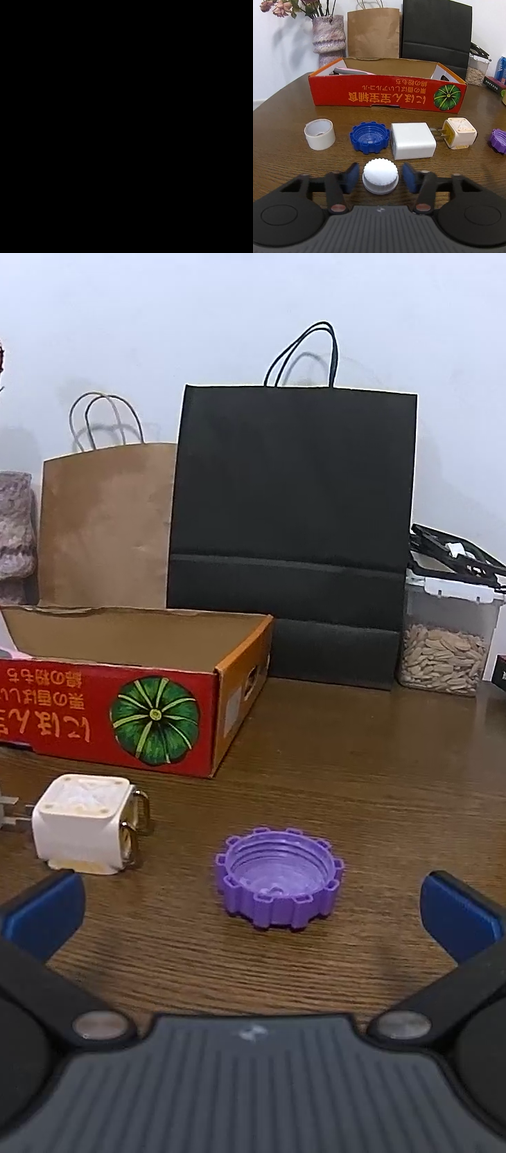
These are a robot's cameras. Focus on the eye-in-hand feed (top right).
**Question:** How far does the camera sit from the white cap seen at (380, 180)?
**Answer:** Maybe 138 millimetres.

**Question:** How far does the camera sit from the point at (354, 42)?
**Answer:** Maybe 492 millimetres.

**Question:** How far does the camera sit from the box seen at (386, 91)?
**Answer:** Maybe 271 millimetres.

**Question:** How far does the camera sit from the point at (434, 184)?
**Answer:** Maybe 80 millimetres.

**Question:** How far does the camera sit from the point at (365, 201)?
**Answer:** Maybe 136 millimetres.

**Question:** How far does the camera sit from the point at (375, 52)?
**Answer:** Maybe 490 millimetres.

